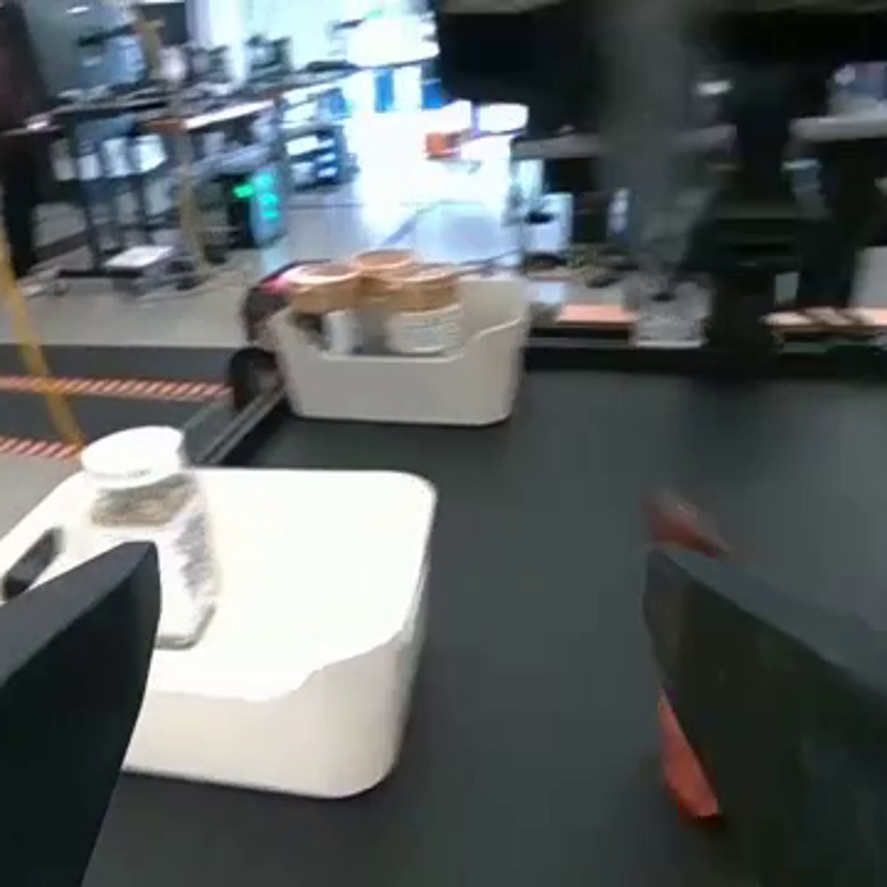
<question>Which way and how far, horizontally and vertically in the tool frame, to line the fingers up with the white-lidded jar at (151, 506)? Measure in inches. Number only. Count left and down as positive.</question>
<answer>[+3.8, +4.0]</answer>
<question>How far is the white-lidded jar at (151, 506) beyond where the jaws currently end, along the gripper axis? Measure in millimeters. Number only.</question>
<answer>257</answer>
